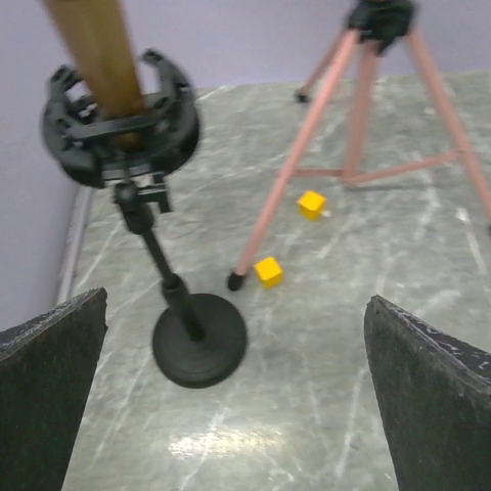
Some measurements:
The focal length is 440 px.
**Question:** Report the depth value at the microphone located at column 96, row 46.
**Answer:** 21.5 centimeters

**Question:** How far is the mount located at column 119, row 123 from my fingertips?
**Answer:** 16.8 centimeters

**Question:** How far to the side of the end effector does the microphone located at column 96, row 46 lie?
**Answer:** 7.2 centimeters left

